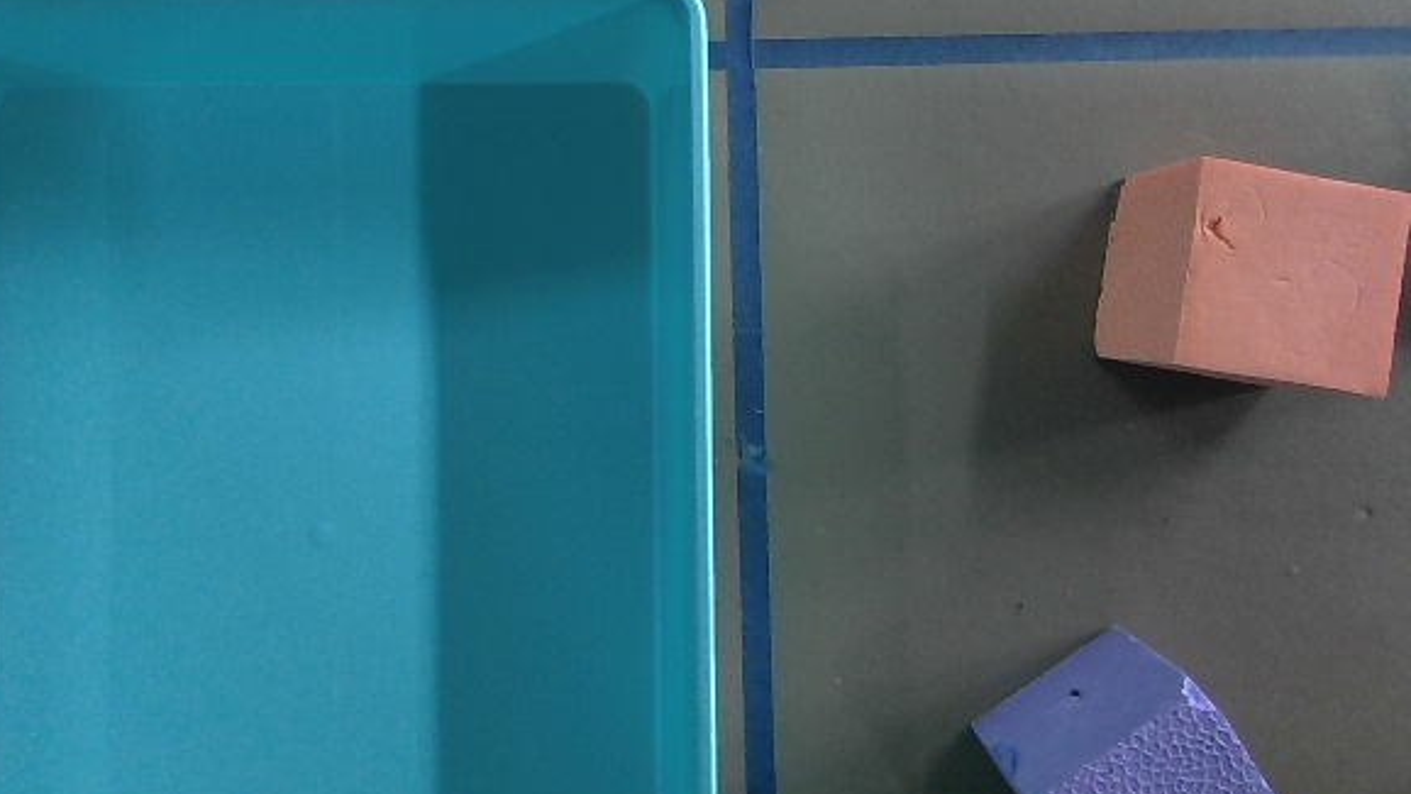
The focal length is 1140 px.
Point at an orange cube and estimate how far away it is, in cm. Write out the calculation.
Location: (1255, 274)
Endpoints: (1238, 380), (1270, 170)
Apparent size = √((1270 - 1238)² + (380 - 170)²) = 212 px
Actual size ≈ 6.1 cm
Distance = focal length · actual size / apparent size = 1140 · 6.1 / 212 = 32.8 cm
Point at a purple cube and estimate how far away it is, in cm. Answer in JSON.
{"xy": [1109, 743], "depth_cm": 32.3}
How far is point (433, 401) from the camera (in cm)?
37.4
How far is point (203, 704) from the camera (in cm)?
36.9
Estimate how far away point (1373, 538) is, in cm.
38.1
